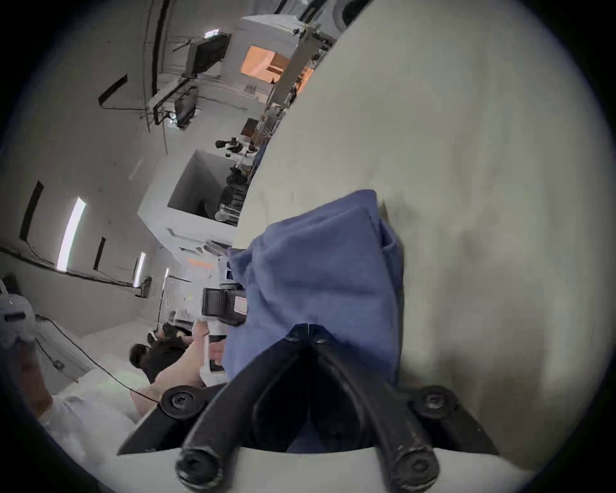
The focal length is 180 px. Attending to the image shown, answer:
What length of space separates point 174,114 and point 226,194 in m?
3.242

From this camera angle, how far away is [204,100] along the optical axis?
4157 mm

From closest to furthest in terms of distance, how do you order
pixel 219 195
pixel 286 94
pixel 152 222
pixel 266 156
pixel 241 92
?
pixel 266 156 < pixel 286 94 < pixel 152 222 < pixel 241 92 < pixel 219 195

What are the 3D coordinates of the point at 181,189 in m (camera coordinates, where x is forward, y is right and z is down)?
(4.084, -3.493, -1.584)

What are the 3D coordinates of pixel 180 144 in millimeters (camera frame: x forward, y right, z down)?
(3855, -3652, -2915)

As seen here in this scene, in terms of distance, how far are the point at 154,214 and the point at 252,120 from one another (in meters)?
3.931

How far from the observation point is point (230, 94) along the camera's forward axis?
4138 mm

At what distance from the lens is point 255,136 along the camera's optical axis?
14.754ft

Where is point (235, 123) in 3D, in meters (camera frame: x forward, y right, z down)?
(4.683, -2.304, -3.955)

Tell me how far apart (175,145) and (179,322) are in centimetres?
491.8

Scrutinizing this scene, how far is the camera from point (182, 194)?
4.259 meters

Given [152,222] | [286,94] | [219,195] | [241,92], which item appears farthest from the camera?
[219,195]

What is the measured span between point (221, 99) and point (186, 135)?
1733 mm

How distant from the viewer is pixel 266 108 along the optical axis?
1.308m

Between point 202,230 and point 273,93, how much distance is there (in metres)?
3.649

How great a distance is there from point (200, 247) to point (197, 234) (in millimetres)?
911

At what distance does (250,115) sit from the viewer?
16.164 ft

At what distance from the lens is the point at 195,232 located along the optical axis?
395.8cm

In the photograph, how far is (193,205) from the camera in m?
5.555

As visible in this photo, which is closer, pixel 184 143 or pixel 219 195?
pixel 184 143

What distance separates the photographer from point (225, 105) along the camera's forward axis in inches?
175.89

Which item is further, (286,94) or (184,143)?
(184,143)
